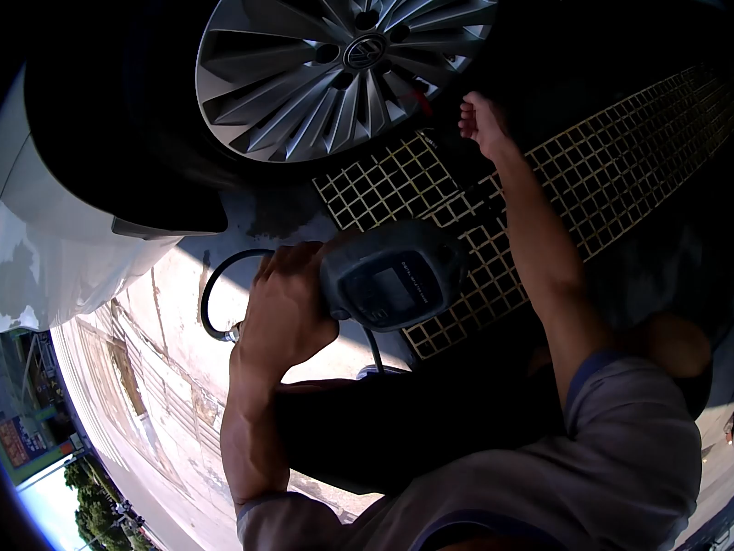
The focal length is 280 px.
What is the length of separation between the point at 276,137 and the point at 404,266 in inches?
11.30

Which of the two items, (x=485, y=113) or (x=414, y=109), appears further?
(x=414, y=109)

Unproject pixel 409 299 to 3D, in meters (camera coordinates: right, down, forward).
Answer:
(0.036, 0.021, 0.237)

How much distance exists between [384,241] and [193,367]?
4.088 feet

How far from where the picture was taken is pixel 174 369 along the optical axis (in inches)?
44.16

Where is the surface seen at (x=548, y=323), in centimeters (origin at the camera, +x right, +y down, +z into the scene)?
(20.4, 5.4, 26.6)

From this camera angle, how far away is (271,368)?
232 millimetres

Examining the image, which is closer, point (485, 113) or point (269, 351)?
point (269, 351)

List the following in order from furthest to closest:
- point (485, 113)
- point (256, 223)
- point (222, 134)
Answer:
point (256, 223)
point (485, 113)
point (222, 134)

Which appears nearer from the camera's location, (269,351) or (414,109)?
(269,351)

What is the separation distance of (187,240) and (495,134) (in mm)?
958

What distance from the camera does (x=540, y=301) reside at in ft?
0.941

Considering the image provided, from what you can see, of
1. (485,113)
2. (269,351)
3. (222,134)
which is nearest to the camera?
(269,351)

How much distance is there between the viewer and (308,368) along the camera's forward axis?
72.4 centimetres

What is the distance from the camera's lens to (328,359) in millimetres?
711

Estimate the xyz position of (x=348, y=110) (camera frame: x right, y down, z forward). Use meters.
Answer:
(-0.034, -0.259, 0.387)

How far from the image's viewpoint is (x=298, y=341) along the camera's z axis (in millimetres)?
241

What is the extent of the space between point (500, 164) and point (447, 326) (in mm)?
363

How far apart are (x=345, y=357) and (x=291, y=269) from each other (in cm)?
50.1

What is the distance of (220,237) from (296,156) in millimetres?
497

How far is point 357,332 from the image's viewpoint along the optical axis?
2.221 ft

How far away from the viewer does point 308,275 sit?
247 millimetres

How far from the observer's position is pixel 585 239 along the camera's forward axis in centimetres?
47.0
